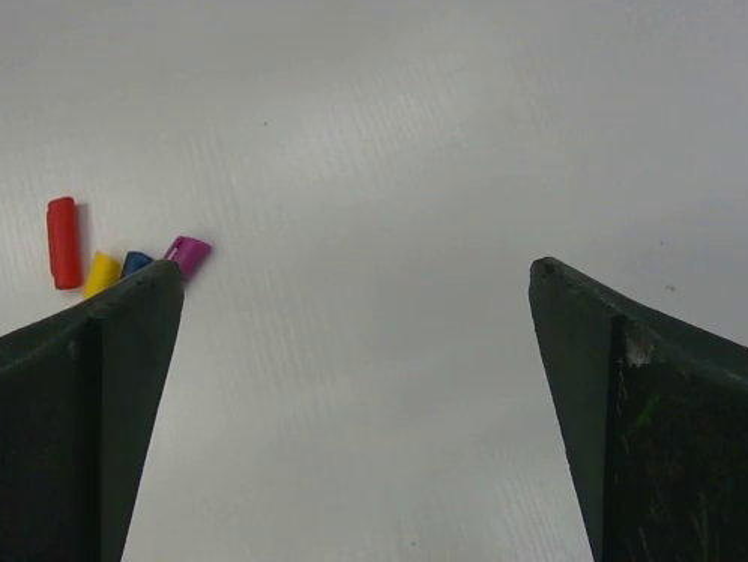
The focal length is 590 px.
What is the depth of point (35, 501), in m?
0.083
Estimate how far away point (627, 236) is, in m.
0.268
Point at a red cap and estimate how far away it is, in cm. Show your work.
Pixel: (63, 217)
Endpoints: (60, 199), (67, 287)
Size in the image = √((67 − 60)² + (287 − 199)²) = 88 px
True size ≈ 4.1 cm
Distance from the camera = focal length × true size / size in the image = 590 × 4.1 / 88 = 27.5 cm
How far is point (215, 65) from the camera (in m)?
0.293
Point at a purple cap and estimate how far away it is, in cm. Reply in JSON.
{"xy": [190, 253], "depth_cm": 26.6}
